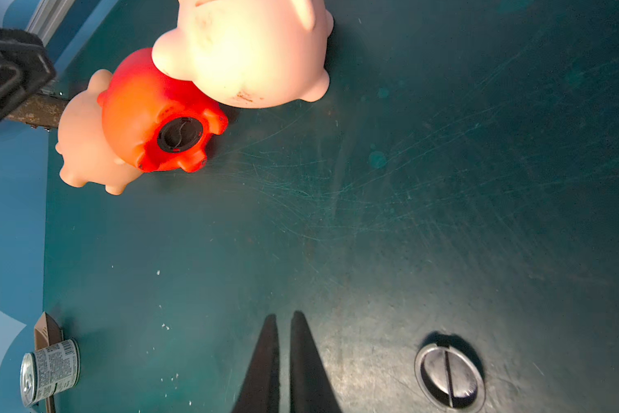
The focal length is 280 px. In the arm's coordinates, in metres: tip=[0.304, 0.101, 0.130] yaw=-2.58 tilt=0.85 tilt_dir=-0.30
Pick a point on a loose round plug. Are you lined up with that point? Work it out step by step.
Loose round plug: at (450, 375)
Spot straight below the gripper: (382, 279)
Error right in the picture: about 0.037 m
Error up in the picture: about -0.048 m
Picture right, in the arm's axes = (cos(yaw), sin(yaw)) = (cos(-2.58), sin(-2.58)) = (-0.846, -0.533)
Picture up, in the arm's axes = (-sin(yaw), cos(yaw)) = (0.533, -0.846)
Move = error right * picture right + error up * picture up = 0.037 * (-0.846, -0.533) + (-0.048) * (0.533, -0.846) = (-0.057, 0.021) m
Target = tip + move = (0.304, 0.101) + (-0.057, 0.021) = (0.247, 0.122) m
Length of the move = sqrt((-0.057)^2 + 0.021^2) = 0.061 m
Lined up (within 0.02 m)? 0.061 >= 0.02, so no
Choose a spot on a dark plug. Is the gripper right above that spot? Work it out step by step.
Dark plug: at (180, 135)
Spot straight below the gripper: (382, 279)
Error right in the picture: about -0.189 m
Error up in the picture: about 0.120 m
Picture right, in the arm's axes = (cos(yaw), sin(yaw)) = (cos(-2.58), sin(-2.58)) = (-0.846, -0.533)
Picture up, in the arm's axes = (-sin(yaw), cos(yaw)) = (0.533, -0.846)
Move = error right * picture right + error up * picture up = -0.189 * (-0.846, -0.533) + 0.120 * (0.533, -0.846) = (0.224, -0.001) m
Target = tip + move = (0.304, 0.101) + (0.224, -0.001) = (0.528, 0.100) m
Length of the move = sqrt(0.224^2 + (-0.001)^2) = 0.224 m
Lined up (within 0.02 m)? 0.224 >= 0.02, so no
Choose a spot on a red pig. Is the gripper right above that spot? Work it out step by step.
Red pig: at (157, 112)
Spot straight below the gripper: (382, 279)
Error right in the picture: about -0.166 m
Error up in the picture: about 0.126 m
Picture right, in the arm's axes = (cos(yaw), sin(yaw)) = (cos(-2.58), sin(-2.58)) = (-0.846, -0.533)
Picture up, in the arm's axes = (-sin(yaw), cos(yaw)) = (0.533, -0.846)
Move = error right * picture right + error up * picture up = -0.166 * (-0.846, -0.533) + 0.126 * (0.533, -0.846) = (0.208, -0.018) m
Target = tip + move = (0.304, 0.101) + (0.208, -0.018) = (0.512, 0.083) m
Length of the move = sqrt(0.208^2 + (-0.018)^2) = 0.209 m
Lined up (within 0.02 m)? 0.209 >= 0.02, so no
